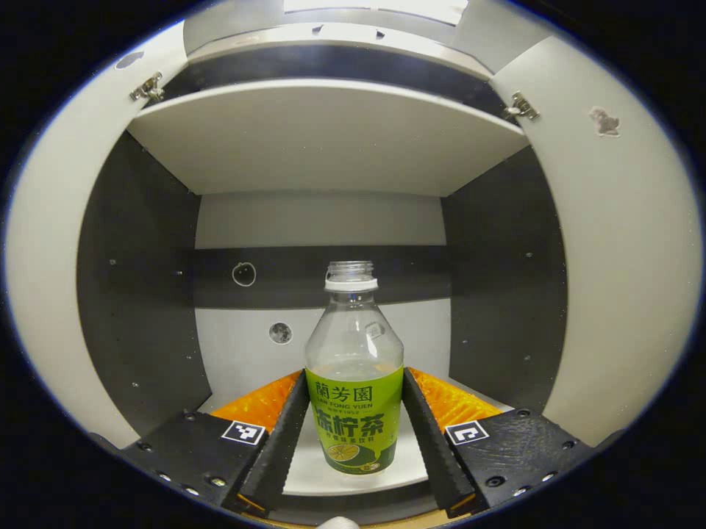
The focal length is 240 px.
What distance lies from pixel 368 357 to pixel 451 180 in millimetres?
382

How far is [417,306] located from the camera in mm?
403

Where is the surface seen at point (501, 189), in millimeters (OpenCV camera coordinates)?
(226, -130, 292)

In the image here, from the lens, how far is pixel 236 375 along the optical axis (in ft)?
1.051

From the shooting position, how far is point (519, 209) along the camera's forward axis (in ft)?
0.854

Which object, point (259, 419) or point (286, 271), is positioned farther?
point (286, 271)

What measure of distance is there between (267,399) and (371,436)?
0.220 feet

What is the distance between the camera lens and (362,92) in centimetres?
17.2

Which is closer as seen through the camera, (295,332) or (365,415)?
(365,415)

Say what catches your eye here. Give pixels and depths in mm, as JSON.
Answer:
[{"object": "bottle", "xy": [354, 400], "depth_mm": 104}]

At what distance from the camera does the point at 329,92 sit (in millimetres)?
170

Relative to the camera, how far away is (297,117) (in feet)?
0.684

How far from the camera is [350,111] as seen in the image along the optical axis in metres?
0.203

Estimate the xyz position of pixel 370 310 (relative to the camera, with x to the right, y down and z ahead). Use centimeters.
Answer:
(1.0, 2.9, 12.7)

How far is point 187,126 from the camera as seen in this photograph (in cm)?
17.5

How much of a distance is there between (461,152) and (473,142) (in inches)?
1.24

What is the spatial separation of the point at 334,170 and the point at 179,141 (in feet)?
0.794

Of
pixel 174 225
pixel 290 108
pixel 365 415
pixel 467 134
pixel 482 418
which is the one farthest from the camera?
pixel 174 225
